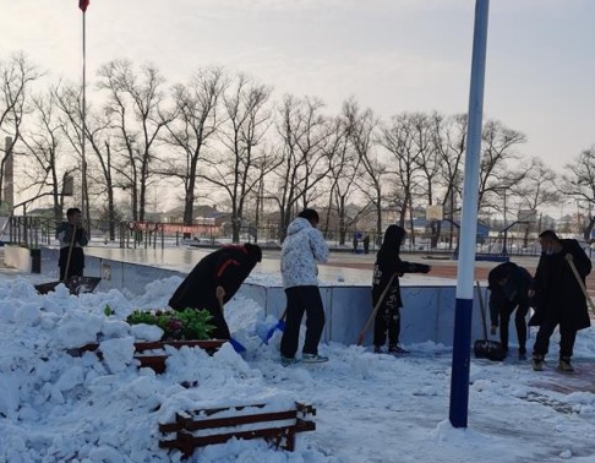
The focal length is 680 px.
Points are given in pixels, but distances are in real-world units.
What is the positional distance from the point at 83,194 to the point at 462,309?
59.3ft

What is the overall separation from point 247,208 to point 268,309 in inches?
1925

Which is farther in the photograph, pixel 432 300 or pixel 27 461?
pixel 432 300

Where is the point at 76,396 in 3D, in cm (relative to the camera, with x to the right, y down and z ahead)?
(-153, 114, 473)

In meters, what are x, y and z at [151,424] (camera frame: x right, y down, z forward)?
(-0.85, 1.12, 3.96)

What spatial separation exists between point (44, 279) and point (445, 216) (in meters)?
52.7

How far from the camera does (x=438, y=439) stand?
4.73m

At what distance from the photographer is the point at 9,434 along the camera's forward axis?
13.2ft

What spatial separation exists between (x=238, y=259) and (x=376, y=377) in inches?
72.3

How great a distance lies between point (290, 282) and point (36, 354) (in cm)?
305

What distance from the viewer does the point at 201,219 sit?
76589mm

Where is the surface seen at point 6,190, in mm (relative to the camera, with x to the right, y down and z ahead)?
(-23133, -3260, 54590)

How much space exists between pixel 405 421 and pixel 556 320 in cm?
308

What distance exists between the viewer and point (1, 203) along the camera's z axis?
55864 millimetres

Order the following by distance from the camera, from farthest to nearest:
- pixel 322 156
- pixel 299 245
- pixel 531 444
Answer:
pixel 322 156, pixel 299 245, pixel 531 444

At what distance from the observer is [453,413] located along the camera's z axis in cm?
486

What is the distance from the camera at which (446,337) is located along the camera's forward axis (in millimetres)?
9122

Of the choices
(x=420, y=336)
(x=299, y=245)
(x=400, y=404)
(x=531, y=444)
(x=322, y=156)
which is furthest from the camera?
(x=322, y=156)

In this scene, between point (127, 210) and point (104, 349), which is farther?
point (127, 210)

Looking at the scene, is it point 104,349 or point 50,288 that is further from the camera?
point 50,288

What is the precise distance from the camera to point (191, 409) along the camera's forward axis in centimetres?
397

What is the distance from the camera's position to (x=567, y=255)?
737cm

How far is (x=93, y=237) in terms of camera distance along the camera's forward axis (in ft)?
121
